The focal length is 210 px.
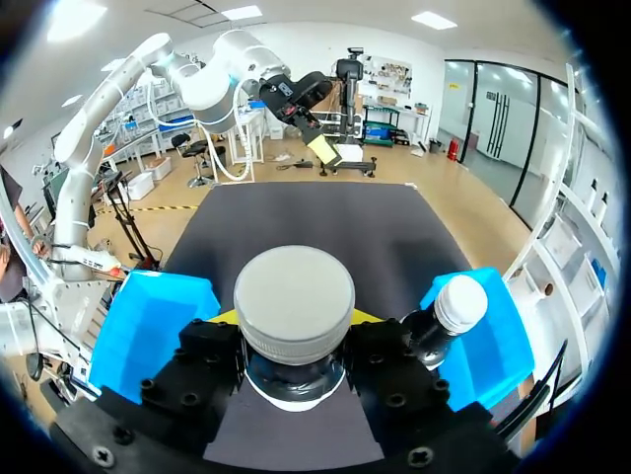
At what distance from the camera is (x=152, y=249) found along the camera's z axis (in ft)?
4.620

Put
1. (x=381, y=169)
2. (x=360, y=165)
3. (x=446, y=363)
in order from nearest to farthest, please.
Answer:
(x=446, y=363) < (x=360, y=165) < (x=381, y=169)

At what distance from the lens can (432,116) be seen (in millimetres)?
3445

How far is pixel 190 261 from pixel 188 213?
5.452 ft

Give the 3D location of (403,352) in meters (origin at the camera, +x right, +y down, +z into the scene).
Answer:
(0.040, 0.048, 0.066)

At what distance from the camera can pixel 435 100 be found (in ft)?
10.468

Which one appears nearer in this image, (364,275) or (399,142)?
(364,275)

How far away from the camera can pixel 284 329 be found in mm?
62

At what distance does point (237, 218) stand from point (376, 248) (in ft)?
1.080

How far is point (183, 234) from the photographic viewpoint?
0.443 m

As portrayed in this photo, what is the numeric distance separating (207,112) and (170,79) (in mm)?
245

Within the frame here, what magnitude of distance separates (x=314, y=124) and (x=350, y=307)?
27.4cm

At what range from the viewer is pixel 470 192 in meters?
2.237

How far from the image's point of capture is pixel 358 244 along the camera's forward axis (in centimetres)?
43.0

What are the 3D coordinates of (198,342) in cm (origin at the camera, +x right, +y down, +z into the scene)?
(-4.2, 4.4, 6.7)

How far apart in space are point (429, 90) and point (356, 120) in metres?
2.172

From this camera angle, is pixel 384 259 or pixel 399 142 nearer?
pixel 384 259

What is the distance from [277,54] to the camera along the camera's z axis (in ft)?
9.111

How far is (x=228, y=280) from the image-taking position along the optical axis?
0.351m

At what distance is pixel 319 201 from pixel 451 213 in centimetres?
202.7

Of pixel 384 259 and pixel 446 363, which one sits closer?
pixel 446 363

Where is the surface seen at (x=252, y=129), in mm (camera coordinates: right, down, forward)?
(-647, -1286, 2376)

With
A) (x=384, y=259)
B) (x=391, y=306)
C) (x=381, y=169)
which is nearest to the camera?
(x=391, y=306)
